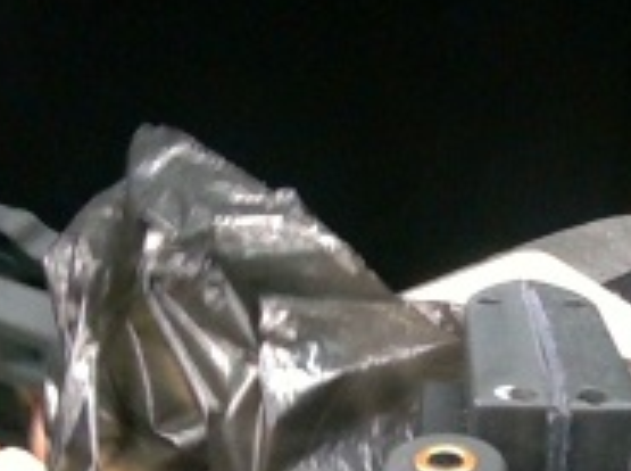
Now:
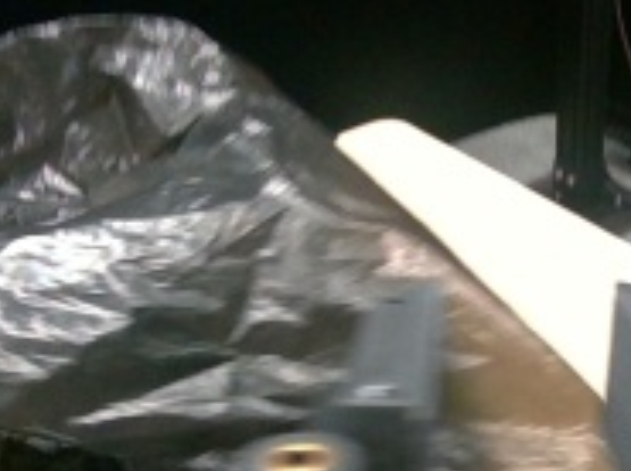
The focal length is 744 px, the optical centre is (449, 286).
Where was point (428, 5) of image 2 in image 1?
[528, 108]
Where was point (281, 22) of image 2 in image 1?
[391, 122]
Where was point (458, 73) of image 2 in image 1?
[552, 172]
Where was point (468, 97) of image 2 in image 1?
[559, 195]
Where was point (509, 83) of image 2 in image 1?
[599, 182]
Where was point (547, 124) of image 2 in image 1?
out of view
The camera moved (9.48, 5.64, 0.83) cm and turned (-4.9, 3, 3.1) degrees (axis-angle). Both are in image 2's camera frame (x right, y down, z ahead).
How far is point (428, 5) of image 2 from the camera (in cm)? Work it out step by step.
Match in image 1: (528, 108)
Lens distortion: small
Corrected for the turn = (528, 108) rotated by (4.9, -3, -3.1) degrees = (479, 37)
Disparity in x = 479 − 428 = 51 px
Pixels from centre = 479 − 449 = 30 px
Depth = (focal length × move right − pixels from centre × move ahead) ÷ disparity = (744 × 9.48 − 30 × 0.83) ÷ 51 = (7053.12 − 24.9) ÷ 51 = 7028.22 ÷ 51 = 137.8 cm
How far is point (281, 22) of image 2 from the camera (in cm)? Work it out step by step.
Match in image 1: (391, 122)
Lens distortion: small
Corrected for the turn = (391, 122) rotated by (4.9, -3, -3.1) degrees = (339, 57)
Disparity in x = 339 − 281 = 58 px
Pixels from centre = 339 − 449 = -110 px
Depth = (focal length × move right − pixels from centre × move ahead) ÷ disparity = (744 × 9.48 − (-110) × 0.83) ÷ 58 = (7053.12 − (-91.3)) ÷ 58 = 7144.42 ÷ 58 = 123.2 cm
